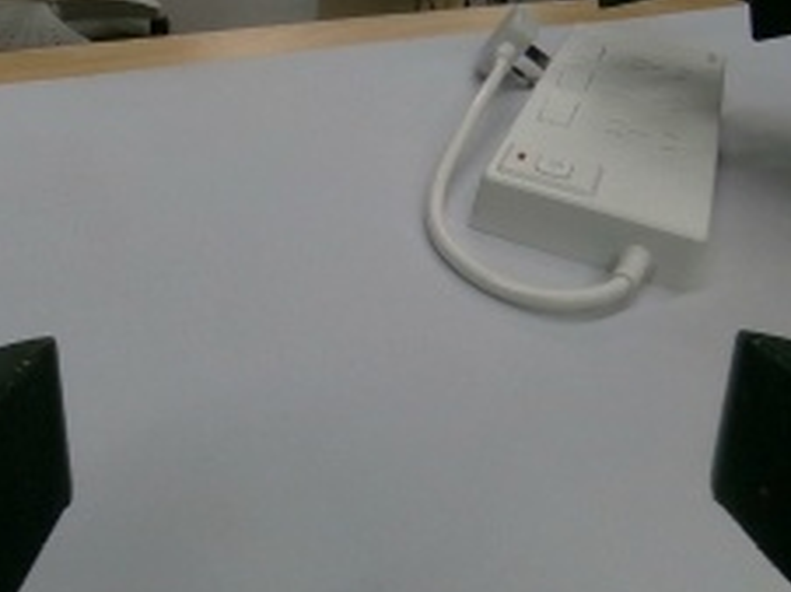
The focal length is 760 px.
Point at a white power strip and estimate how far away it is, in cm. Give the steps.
Pixel: (600, 176)
Endpoints: (519, 121), (711, 176)
Apparent span = √((711 − 519)² + (176 − 121)²) = 200 px
Physical span ≈ 8.2 cm
Distance from the camera = focal length × physical span ÷ apparent span = 760 × 8.2 ÷ 200 = 31.2 cm
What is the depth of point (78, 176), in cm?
32.2
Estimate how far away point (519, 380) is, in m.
0.247
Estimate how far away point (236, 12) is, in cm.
224.1
